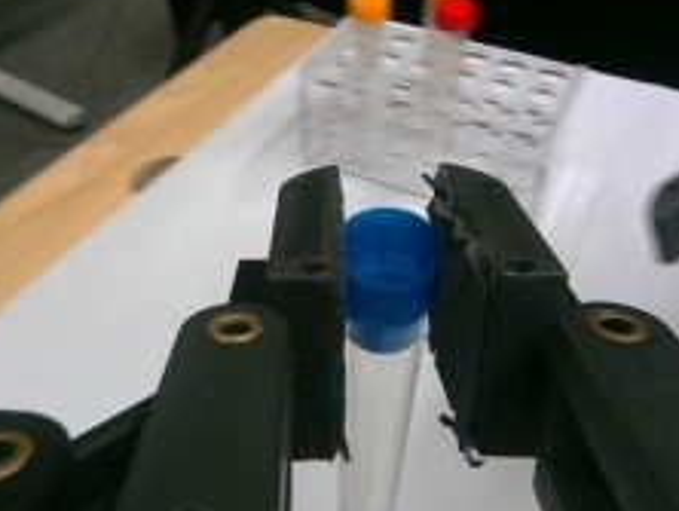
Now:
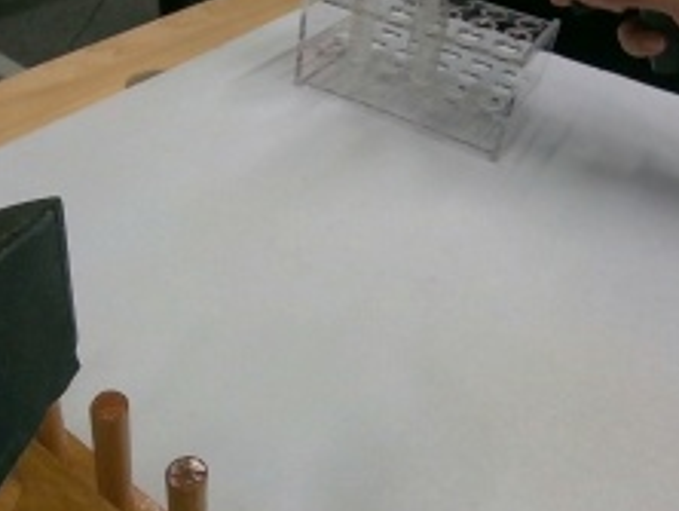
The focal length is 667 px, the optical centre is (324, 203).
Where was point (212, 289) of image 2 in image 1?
hidden
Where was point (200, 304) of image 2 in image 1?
hidden
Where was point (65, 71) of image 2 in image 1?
[68, 177]
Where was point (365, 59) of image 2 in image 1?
[375, 133]
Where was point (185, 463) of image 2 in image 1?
out of view
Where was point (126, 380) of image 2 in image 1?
out of view
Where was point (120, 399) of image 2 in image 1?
out of view
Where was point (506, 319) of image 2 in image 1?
hidden
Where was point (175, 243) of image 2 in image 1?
hidden
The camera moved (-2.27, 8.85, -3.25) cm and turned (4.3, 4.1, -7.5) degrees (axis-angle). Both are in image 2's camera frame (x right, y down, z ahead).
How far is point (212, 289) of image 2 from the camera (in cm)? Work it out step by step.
In image 1: hidden, so can't triangulate
Depth by eye ≈ 31.2 cm
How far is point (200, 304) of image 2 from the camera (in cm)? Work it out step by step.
In image 1: hidden, so can't triangulate
Depth by eye ≈ 30.3 cm
